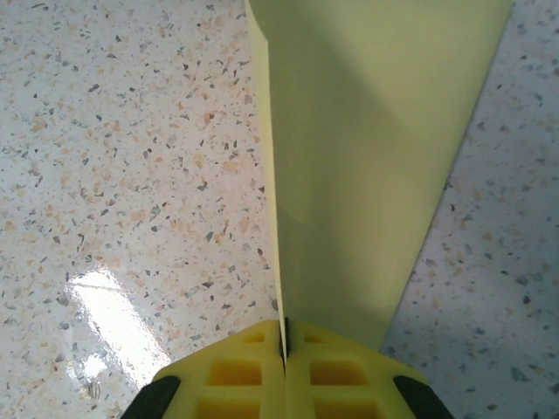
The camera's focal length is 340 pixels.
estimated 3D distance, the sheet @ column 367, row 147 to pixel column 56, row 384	4.9 inches
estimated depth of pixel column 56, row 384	4.2 inches
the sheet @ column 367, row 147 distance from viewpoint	4.4 inches
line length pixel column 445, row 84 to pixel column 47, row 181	5.6 inches
